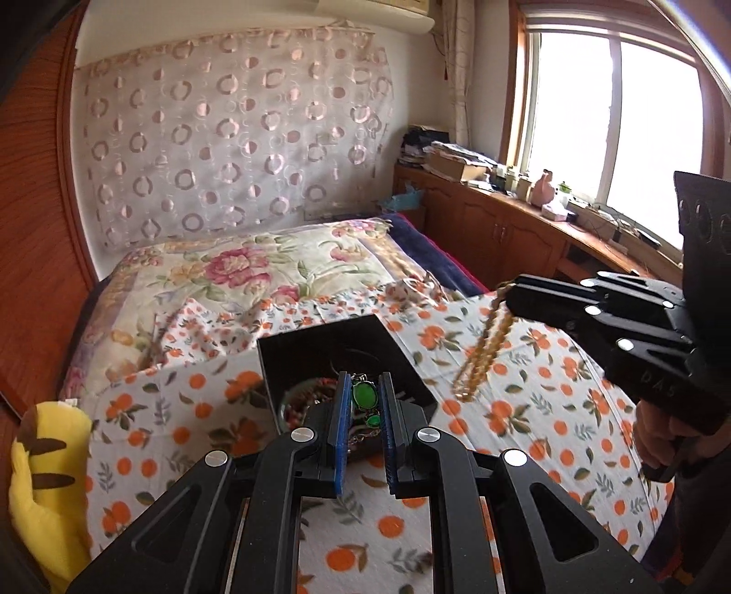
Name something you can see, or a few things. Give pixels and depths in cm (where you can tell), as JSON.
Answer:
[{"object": "black open box", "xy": [320, 347], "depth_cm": 28.9}, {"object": "yellow plush toy", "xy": [41, 480]}, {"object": "wooden cabinet", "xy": [503, 229], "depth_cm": 136.5}, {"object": "green-stone chain necklace", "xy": [364, 396]}, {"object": "floral quilt", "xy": [256, 265], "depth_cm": 101.1}]

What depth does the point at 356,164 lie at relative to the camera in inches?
75.39

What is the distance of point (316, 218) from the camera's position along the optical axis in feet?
6.780

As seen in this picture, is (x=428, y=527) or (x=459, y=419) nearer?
(x=428, y=527)

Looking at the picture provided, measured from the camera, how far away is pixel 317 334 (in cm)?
28.2

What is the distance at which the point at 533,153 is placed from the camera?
57.90 inches

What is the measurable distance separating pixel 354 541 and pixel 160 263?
4.020ft

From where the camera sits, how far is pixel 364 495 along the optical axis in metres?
0.197

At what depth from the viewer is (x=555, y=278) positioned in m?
1.166

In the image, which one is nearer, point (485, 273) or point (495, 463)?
point (495, 463)

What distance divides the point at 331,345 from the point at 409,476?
23.2cm

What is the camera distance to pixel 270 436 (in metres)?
0.234

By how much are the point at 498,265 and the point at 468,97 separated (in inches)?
54.59

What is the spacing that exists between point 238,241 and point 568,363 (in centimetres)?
128.7

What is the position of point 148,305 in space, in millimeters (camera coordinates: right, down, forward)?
(-723, -19, 734)

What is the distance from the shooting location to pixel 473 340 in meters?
0.361

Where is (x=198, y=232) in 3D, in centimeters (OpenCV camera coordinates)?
(-119.9, -56.4, 170.2)

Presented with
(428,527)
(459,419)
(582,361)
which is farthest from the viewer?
(582,361)
